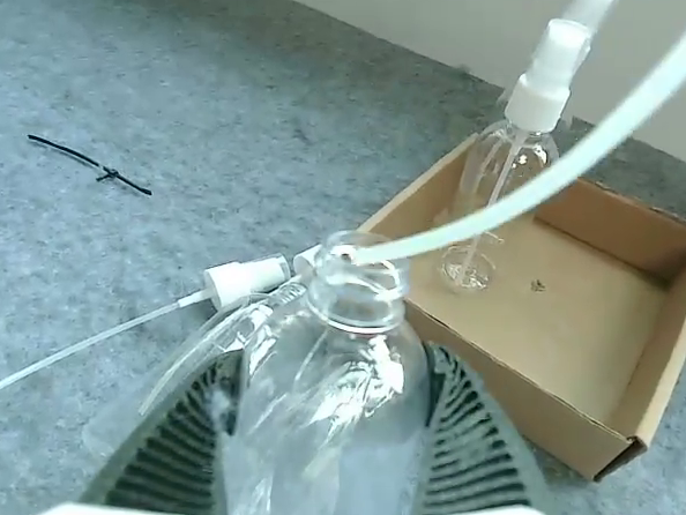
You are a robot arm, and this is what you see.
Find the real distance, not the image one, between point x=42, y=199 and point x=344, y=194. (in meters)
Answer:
Approx. 0.186 m.
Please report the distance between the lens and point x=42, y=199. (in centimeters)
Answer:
Approx. 32.0 cm.
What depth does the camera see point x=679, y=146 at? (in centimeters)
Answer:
Approx. 40.8 cm.
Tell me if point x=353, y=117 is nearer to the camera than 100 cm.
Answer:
Yes.
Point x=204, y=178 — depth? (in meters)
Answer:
Approx. 0.348 m.
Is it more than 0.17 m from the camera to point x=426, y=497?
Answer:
No.
